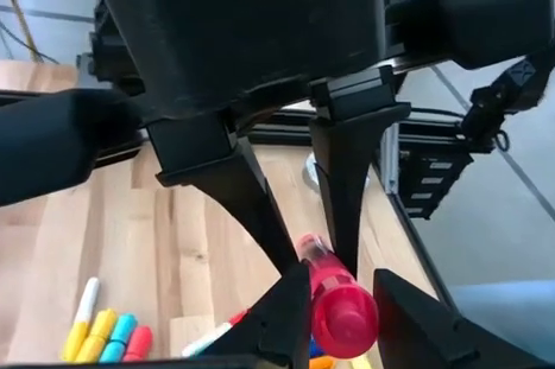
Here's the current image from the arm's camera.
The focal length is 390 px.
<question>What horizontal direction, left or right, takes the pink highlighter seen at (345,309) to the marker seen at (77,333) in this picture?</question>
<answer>left</answer>
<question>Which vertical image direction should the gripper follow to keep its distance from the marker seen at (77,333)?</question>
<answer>up</answer>
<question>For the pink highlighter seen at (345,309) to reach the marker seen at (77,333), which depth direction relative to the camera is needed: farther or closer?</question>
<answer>farther</answer>
